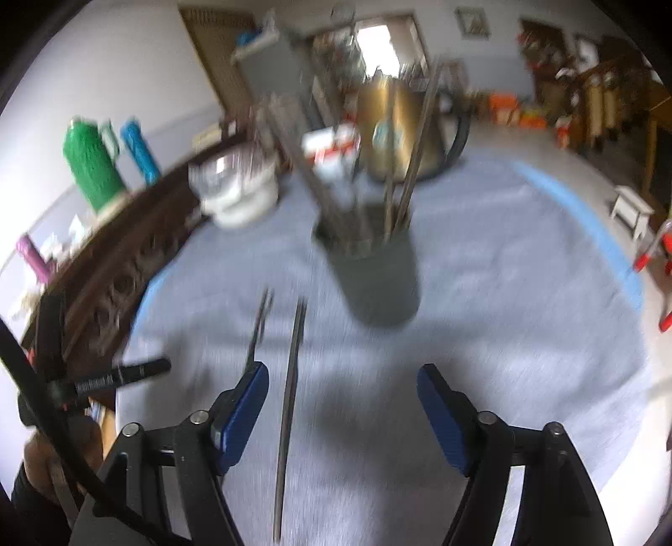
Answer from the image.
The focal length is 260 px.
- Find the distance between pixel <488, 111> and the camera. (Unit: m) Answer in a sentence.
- Pixel <488, 111> sits 2.69 m from the camera.
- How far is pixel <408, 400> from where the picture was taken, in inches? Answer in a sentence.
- Pixel <408, 400> sits 7 in from the camera.
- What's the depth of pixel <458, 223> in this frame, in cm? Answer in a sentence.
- In camera coordinates, pixel <458, 223> has a depth of 31 cm.
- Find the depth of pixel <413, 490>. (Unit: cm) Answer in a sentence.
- The depth of pixel <413, 490> is 14 cm.
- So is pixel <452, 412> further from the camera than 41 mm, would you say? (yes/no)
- yes
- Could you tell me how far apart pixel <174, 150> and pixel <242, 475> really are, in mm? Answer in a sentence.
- The straight-line distance between pixel <174, 150> and pixel <242, 475> is 2102 mm.
